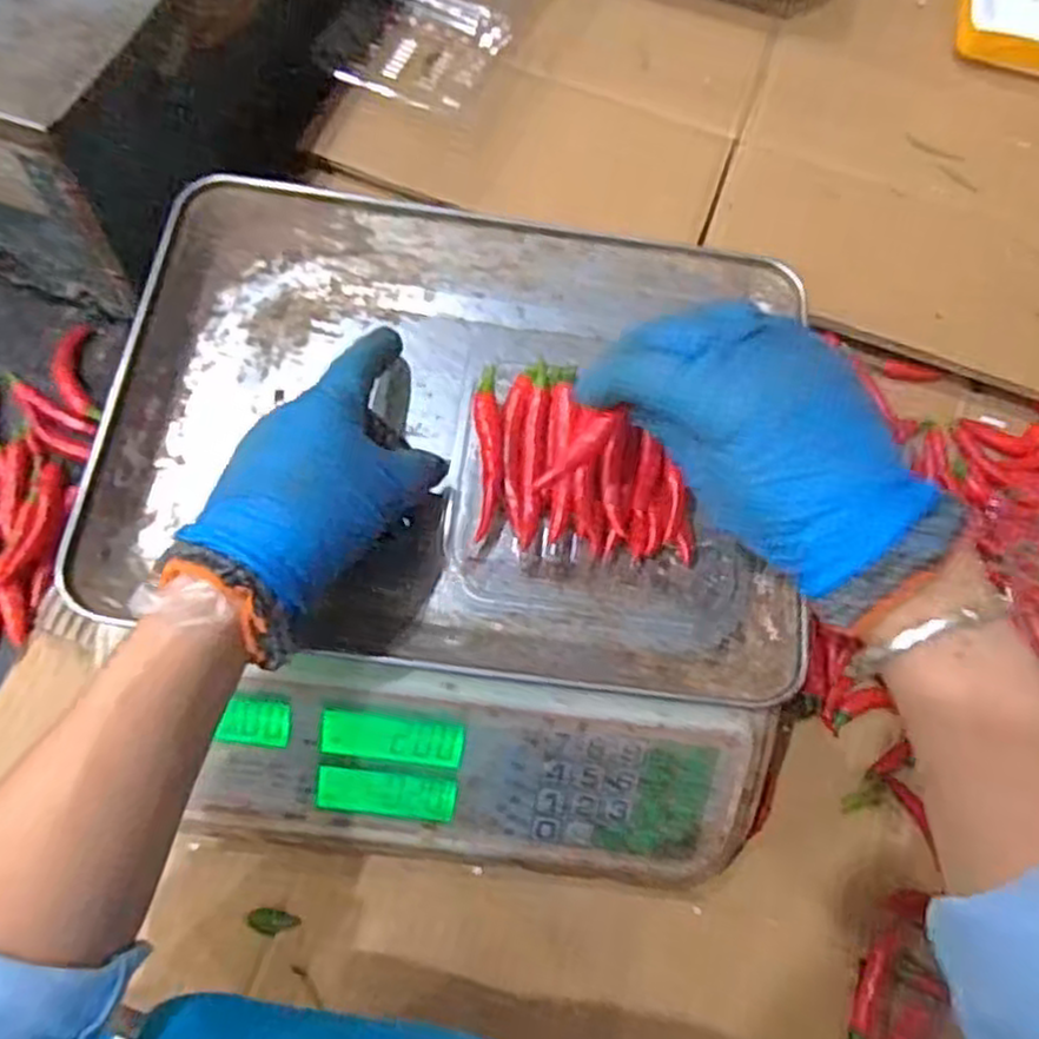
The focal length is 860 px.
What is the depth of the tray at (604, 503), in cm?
40.4
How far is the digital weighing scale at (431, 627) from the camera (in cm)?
45.4
